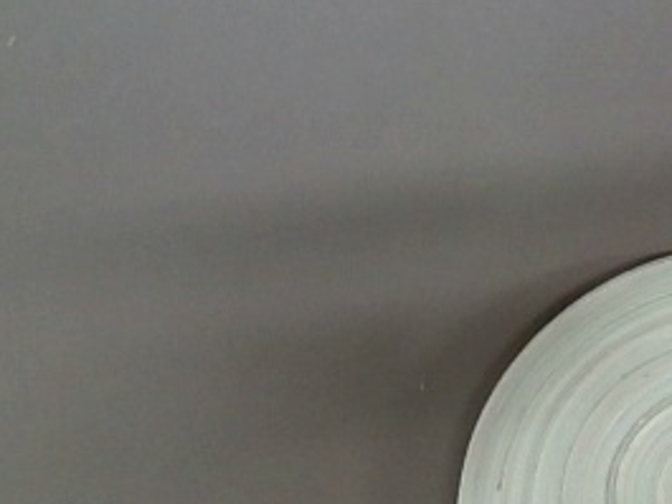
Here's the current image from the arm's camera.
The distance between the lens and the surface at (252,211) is 527 mm.
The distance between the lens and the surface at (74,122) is 521 mm.
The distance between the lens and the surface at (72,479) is 577 mm.
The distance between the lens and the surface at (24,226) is 539 mm.
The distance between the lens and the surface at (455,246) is 524 mm.
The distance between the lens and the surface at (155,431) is 565 mm.
